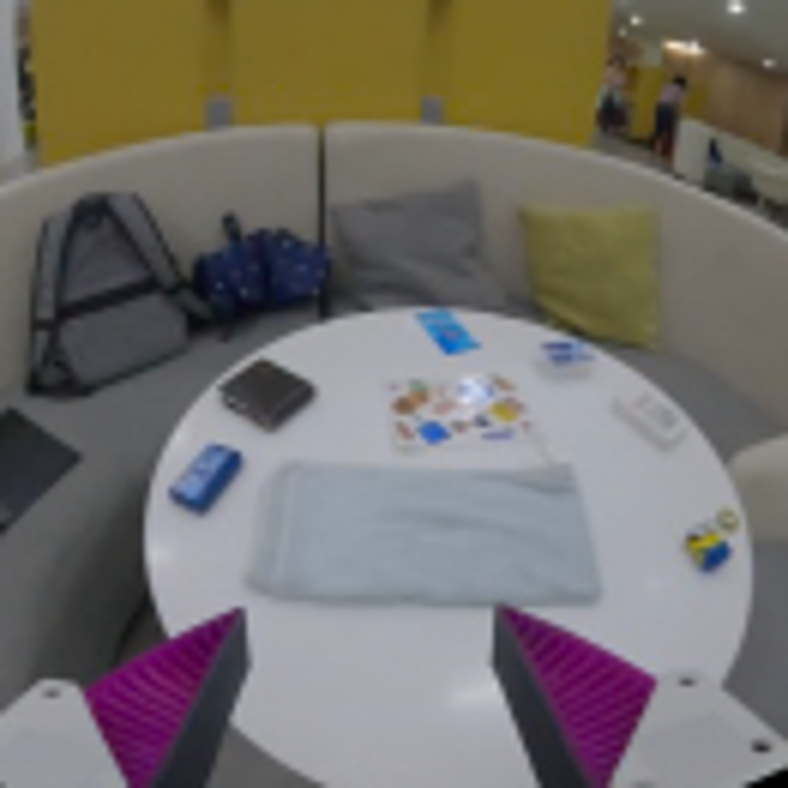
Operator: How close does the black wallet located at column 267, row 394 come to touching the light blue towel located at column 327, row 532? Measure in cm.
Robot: ~8 centimeters
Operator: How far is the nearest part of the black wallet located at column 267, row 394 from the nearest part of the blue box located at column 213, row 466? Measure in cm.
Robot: ~7 centimeters
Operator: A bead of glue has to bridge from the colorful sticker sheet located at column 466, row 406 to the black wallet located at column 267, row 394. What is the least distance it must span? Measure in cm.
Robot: ~11 centimeters
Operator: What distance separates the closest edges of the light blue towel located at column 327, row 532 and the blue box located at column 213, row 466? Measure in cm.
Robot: ~4 centimeters
